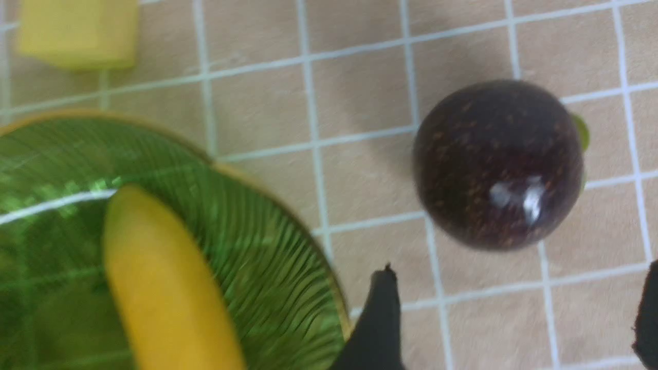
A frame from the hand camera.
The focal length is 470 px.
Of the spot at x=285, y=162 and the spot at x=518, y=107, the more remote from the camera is the spot at x=285, y=162.
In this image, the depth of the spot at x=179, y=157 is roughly 20.1 cm.
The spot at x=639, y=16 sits 21.9 cm from the camera.
